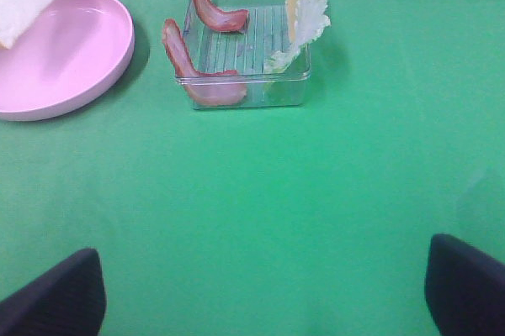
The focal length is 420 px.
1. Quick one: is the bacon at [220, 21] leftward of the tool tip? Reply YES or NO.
YES
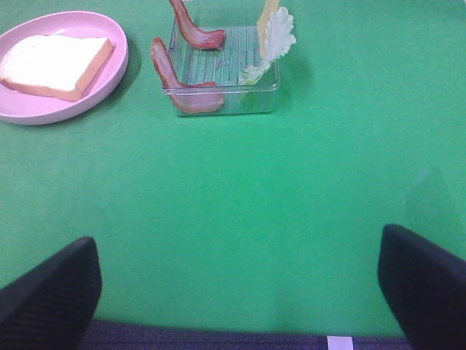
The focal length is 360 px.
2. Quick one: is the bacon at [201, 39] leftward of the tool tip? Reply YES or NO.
YES
